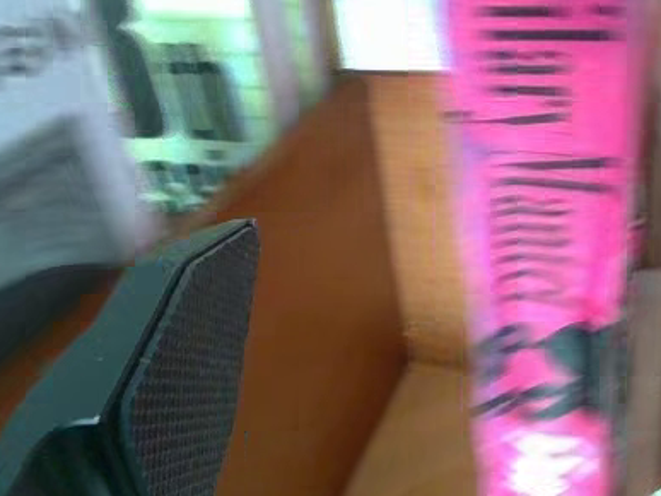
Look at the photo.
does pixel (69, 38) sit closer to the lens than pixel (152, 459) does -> No
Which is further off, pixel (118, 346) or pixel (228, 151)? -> Pixel (228, 151) is further away.
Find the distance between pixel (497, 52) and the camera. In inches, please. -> I'd say 4.4 inches.
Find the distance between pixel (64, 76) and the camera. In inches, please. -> Its depth is about 7.9 inches.
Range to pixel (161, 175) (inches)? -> The camera is 11.9 inches from pixel (161, 175).
